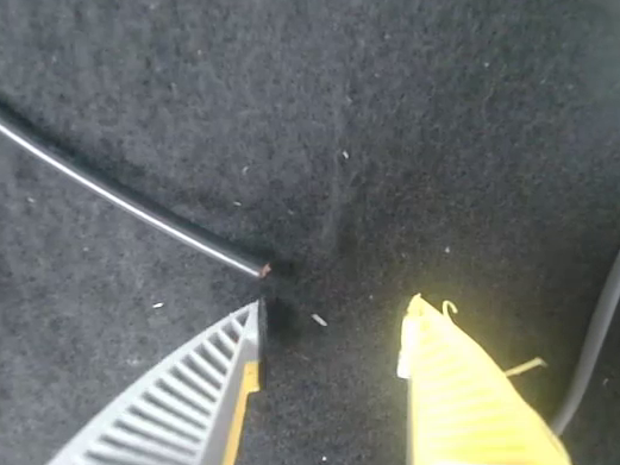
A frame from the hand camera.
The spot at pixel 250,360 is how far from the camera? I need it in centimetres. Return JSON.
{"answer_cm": 10.5}

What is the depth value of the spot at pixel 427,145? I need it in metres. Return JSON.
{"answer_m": 0.116}

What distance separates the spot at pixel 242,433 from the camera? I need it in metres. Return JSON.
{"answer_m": 0.130}

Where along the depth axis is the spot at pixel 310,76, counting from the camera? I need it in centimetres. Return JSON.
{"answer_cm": 11.1}

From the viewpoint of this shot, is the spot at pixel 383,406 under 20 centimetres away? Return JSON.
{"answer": true}

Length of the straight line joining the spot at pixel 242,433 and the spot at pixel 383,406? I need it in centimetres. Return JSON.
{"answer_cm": 3.5}

